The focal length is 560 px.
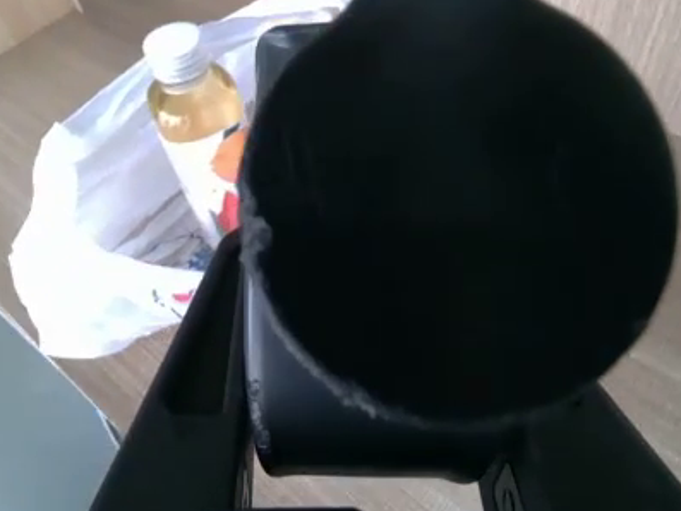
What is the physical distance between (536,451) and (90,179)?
47.0 cm

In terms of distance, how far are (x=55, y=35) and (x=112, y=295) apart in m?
0.533

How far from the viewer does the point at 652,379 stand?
37.8 centimetres

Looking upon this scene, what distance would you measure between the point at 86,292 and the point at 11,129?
348 millimetres

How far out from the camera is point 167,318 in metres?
0.397

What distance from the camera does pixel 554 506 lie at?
0.235 feet

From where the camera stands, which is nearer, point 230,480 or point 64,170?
point 230,480

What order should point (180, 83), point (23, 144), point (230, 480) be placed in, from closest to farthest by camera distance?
1. point (230, 480)
2. point (180, 83)
3. point (23, 144)

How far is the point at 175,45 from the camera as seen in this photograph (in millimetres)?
339

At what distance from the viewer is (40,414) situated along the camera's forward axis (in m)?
1.191

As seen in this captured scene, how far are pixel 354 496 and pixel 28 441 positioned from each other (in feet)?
3.588

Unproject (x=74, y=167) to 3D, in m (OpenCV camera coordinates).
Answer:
(-0.224, -0.075, 0.454)

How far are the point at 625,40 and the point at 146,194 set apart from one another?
0.429 meters

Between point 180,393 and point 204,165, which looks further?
point 204,165

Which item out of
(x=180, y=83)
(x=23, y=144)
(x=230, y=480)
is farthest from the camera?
(x=23, y=144)

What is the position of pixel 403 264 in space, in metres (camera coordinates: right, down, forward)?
(0.006, 0.001, 0.053)

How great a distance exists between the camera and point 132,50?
0.696 metres

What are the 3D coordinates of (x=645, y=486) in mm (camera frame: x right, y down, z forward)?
(40, 30, 75)

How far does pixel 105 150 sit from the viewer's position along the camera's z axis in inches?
18.63

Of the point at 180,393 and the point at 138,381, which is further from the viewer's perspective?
the point at 138,381

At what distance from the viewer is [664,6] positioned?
0.451 m

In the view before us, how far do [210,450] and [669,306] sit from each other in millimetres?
424

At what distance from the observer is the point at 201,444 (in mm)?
73
